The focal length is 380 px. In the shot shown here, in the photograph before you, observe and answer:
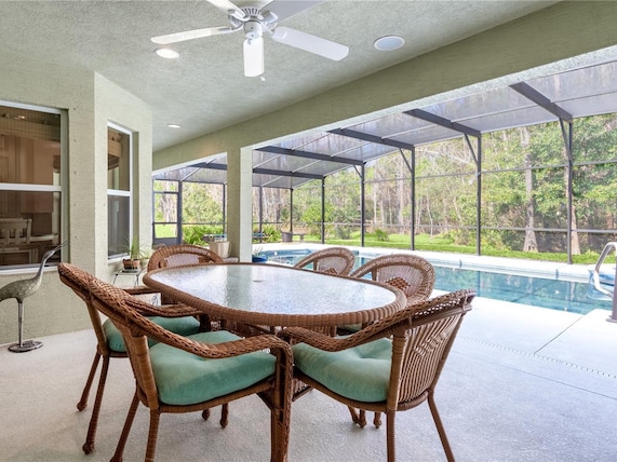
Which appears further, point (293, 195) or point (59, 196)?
point (293, 195)

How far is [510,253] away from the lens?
1060 centimetres

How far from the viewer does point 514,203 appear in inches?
420

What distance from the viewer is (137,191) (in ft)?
15.3

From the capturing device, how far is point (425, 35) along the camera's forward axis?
2975mm

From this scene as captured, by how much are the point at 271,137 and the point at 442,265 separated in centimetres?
533

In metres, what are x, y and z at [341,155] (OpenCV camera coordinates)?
(0.92, -2.06, 10.29)

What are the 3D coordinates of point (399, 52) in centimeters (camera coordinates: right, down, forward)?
(79, -157, 330)

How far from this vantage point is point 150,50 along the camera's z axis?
326cm

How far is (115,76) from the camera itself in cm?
385

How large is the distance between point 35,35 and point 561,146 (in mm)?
11514

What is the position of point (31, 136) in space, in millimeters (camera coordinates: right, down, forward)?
(-2637, -901, 3544)

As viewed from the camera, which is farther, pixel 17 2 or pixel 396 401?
pixel 17 2

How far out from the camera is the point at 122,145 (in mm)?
4503

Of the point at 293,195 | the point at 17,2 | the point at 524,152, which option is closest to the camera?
the point at 17,2

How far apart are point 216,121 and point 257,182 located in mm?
7239

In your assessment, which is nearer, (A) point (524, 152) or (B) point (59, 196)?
(B) point (59, 196)

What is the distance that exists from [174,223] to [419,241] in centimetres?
823

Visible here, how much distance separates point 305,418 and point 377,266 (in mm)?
1150

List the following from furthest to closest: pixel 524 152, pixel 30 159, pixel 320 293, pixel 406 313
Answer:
pixel 524 152
pixel 30 159
pixel 320 293
pixel 406 313

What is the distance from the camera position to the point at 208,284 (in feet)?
7.20

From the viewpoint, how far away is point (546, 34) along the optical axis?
103 inches

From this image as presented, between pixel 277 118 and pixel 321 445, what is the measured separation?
4.09m
